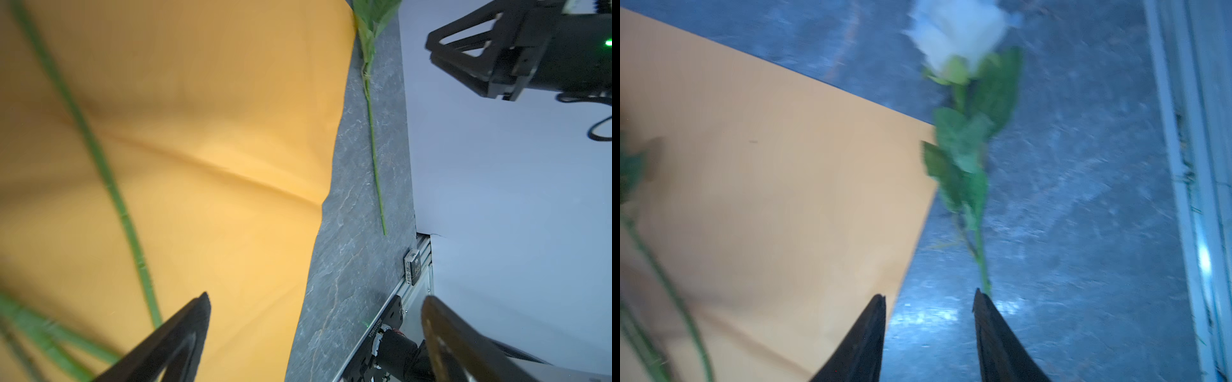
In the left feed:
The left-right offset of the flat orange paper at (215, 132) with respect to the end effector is 0.081m left.
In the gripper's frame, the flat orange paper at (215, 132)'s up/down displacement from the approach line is 0.043m up.
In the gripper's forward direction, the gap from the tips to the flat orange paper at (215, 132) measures 0.131m.
